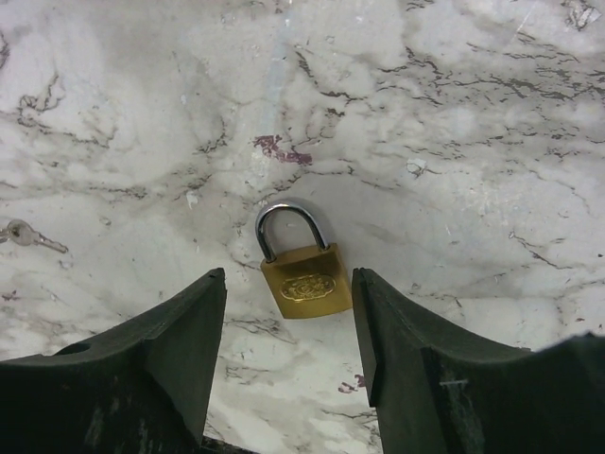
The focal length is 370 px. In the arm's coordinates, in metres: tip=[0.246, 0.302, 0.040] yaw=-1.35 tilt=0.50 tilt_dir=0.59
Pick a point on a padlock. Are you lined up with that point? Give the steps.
Padlock: at (307, 278)
Where the gripper would land: (301, 256)
Gap right in the picture ≈ 0.004 m
Gap up in the picture ≈ -0.011 m
Picture right, in the arm's axes = (cos(yaw), sin(yaw)) = (cos(-1.35), sin(-1.35)) = (0.219, -0.976)
Picture up, in the arm's axes = (-sin(yaw), cos(yaw)) = (0.976, 0.219)
Move = gap right * picture right + gap up * picture up = 0.004 * (0.219, -0.976) + (-0.011) * (0.976, 0.219) = (-0.010, -0.006) m
Goal = tip + move = (0.246, 0.302) + (-0.010, -0.006) = (0.236, 0.296) m
Length of the move = sqrt((-0.010)^2 + (-0.006)^2) = 0.012 m
Lined up (within 0.02 m)? 0.012 < 0.02, so yes
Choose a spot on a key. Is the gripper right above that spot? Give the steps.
Key: at (22, 234)
Where the gripper would land: (301, 256)
Gap right in the picture ≈ -0.161 m
Gap up in the picture ≈ -0.003 m
Picture right, in the arm's axes = (cos(yaw), sin(yaw)) = (cos(-1.35), sin(-1.35)) = (0.219, -0.976)
Picture up, in the arm's axes = (-sin(yaw), cos(yaw)) = (0.976, 0.219)
Move = gap right * picture right + gap up * picture up = -0.161 * (0.219, -0.976) + (-0.003) * (0.976, 0.219) = (-0.038, 0.156) m
Goal = tip + move = (0.246, 0.302) + (-0.038, 0.156) = (0.208, 0.458) m
Length of the move = sqrt((-0.038)^2 + 0.156^2) = 0.161 m
Lined up (within 0.02 m)? 0.161 >= 0.02, so no
